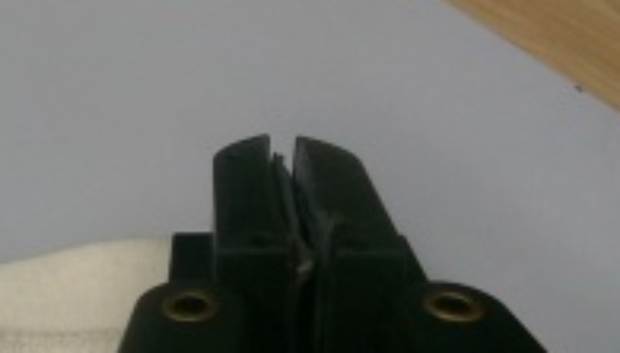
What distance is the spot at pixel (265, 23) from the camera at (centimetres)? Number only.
29.4
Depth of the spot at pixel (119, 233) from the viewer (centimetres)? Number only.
23.2
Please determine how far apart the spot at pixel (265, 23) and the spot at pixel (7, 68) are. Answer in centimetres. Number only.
11.2
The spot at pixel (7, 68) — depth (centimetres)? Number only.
28.0
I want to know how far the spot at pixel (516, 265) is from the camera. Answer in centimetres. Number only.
22.8
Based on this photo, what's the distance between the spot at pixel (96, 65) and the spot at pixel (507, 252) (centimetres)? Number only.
17.4
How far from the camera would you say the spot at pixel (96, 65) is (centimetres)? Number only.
28.1
